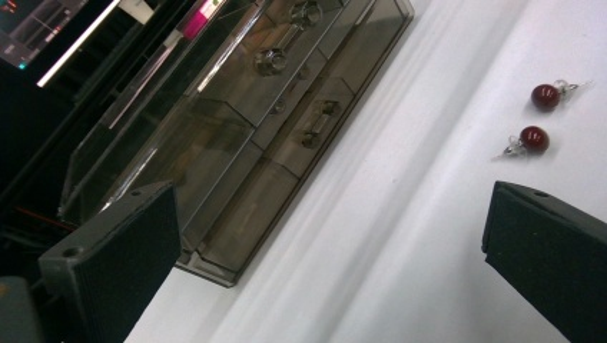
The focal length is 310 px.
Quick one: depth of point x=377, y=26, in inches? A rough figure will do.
approx. 8 in
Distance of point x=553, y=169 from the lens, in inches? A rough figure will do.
approx. 5 in
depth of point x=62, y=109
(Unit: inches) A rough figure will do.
approx. 43 in
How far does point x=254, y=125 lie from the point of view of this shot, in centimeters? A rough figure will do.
approx. 13 cm
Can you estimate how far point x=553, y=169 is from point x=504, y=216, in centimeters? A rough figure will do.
approx. 6 cm
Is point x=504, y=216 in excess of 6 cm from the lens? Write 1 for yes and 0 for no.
1
